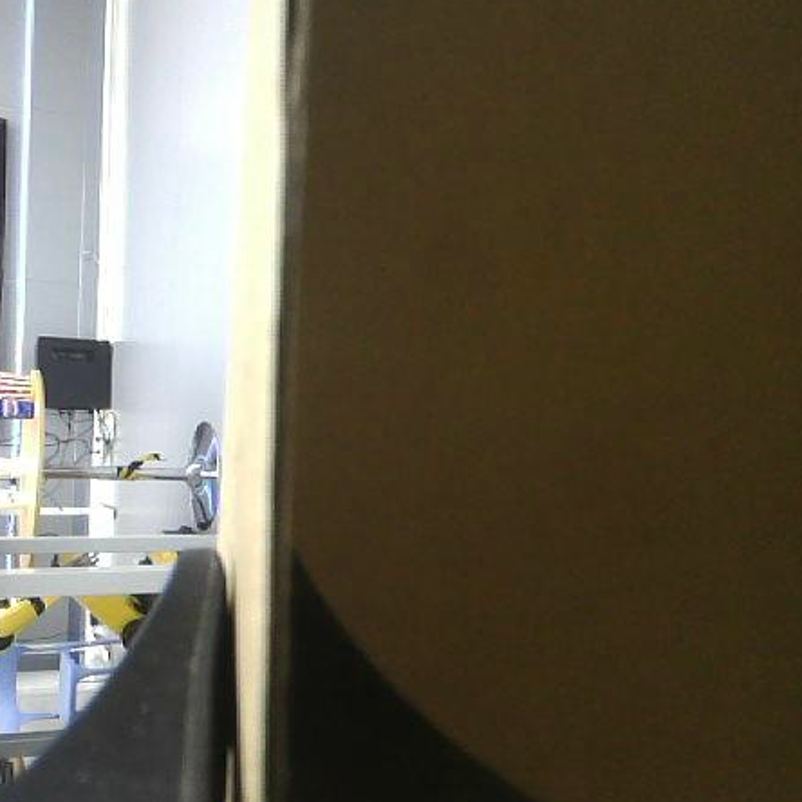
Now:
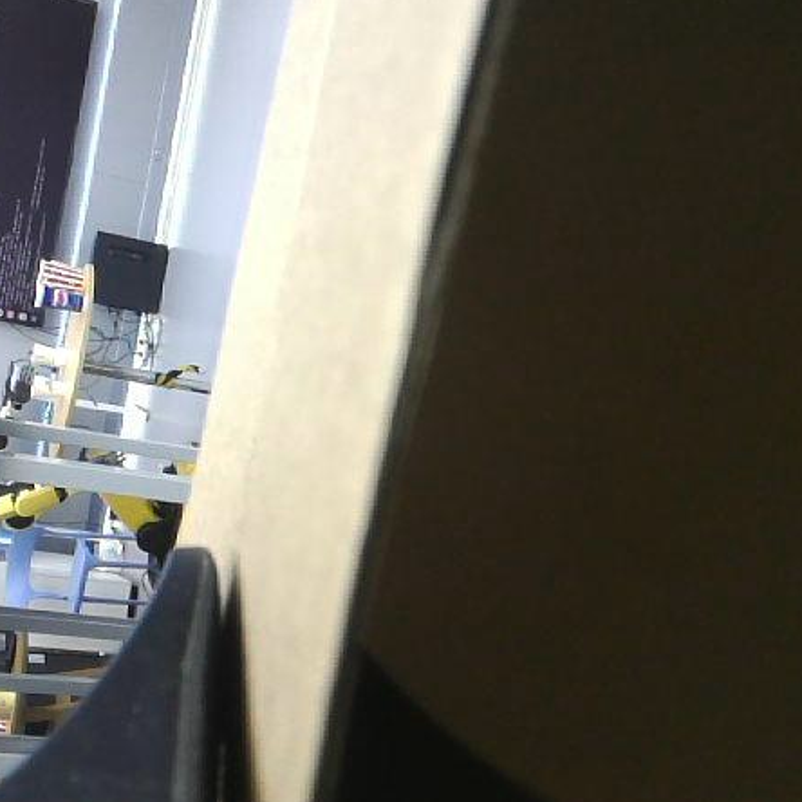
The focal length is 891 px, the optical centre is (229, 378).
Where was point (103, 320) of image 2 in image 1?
[56, 424]
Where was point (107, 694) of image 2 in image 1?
on the gripper
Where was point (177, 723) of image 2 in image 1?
on the gripper
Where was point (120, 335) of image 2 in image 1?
[75, 436]
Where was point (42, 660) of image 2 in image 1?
hidden
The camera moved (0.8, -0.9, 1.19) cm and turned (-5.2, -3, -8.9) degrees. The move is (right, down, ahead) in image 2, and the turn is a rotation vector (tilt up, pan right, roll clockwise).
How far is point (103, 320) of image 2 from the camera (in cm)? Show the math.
In image 1: (56, 424)
Lens distortion: small
With the camera's turn undone = (56, 424) rotated by (5.2, 3, 8.9) degrees = (105, 320)
Parallax in x = 105 - 103 = 2 px, too small to triangulate
Estimated depth ≈ 574.3 cm
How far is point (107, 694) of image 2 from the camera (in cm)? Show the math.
In image 1: it moves with the camera, so can't triangulate
Estimated depth ≈ 8.2 cm
